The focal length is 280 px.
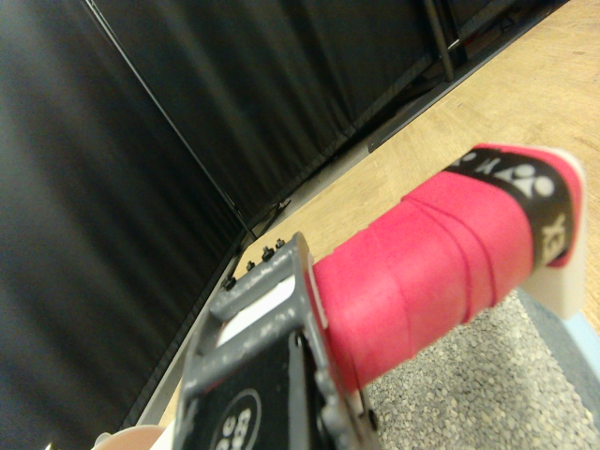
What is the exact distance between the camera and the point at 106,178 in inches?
21.63

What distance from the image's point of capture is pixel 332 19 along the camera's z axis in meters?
0.54

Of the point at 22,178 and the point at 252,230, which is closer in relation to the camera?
the point at 22,178

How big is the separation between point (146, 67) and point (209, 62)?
0.12 m

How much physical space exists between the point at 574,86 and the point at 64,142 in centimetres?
74.1

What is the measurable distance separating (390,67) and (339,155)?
0.20m

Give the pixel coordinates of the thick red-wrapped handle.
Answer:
(426, 257)

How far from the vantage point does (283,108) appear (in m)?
0.60

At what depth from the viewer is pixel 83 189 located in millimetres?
535

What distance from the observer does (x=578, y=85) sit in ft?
0.96

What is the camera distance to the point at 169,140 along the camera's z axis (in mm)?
595

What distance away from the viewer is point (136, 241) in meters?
0.58

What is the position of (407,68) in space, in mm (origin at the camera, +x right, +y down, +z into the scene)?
(248, -267, 587)

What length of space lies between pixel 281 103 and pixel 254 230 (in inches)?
11.74

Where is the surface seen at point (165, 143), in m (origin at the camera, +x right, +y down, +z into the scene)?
(-0.253, -0.115, 0.593)

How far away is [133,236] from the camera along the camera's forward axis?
1.889ft
